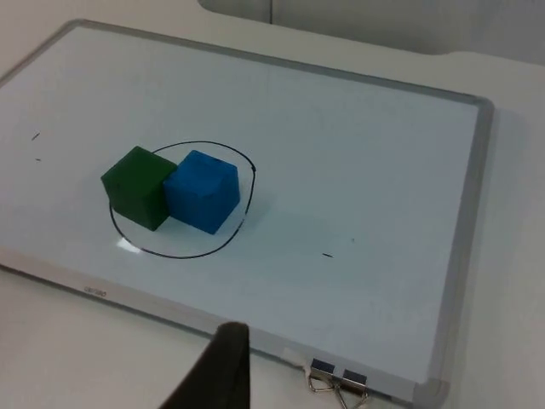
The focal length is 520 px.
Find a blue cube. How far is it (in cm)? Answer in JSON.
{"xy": [201, 189], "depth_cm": 45.1}
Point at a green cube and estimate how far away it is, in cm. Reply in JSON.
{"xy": [133, 183], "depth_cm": 46.1}
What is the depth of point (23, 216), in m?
0.506
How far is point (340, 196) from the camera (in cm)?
51.2
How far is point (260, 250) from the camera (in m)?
0.471
